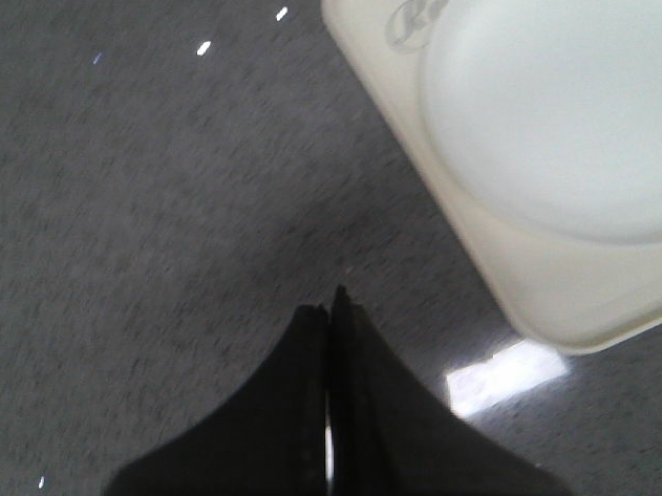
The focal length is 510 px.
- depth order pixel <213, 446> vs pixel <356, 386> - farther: Pixel <356, 386>.
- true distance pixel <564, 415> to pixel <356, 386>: 23 cm.
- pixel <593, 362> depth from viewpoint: 28 cm.
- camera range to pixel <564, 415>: 28 cm.
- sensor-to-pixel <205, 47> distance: 33 cm.
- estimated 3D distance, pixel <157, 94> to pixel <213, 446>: 31 cm.
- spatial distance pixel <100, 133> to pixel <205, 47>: 9 cm.
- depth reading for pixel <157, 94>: 33 cm.
